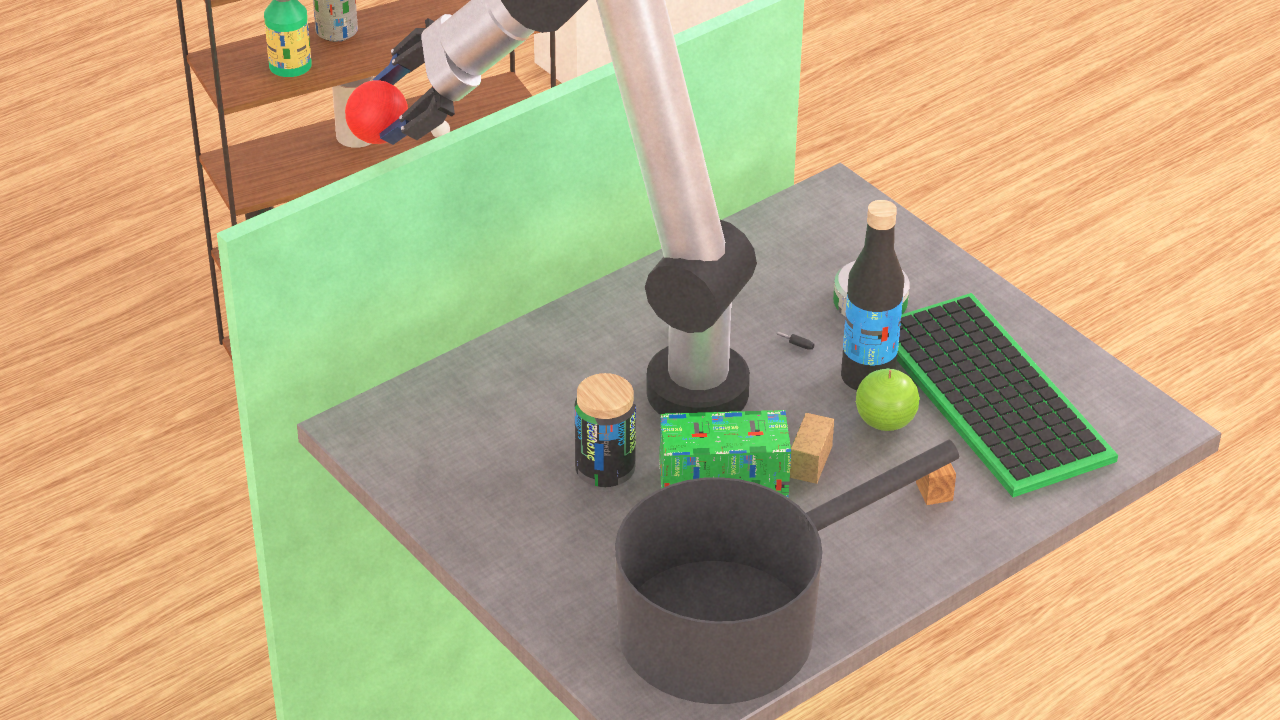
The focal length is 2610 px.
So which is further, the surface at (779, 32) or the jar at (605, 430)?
The surface at (779, 32)
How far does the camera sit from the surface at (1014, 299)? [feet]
9.8 feet
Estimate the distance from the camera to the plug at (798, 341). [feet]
9.6 feet
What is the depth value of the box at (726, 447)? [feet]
8.8 feet
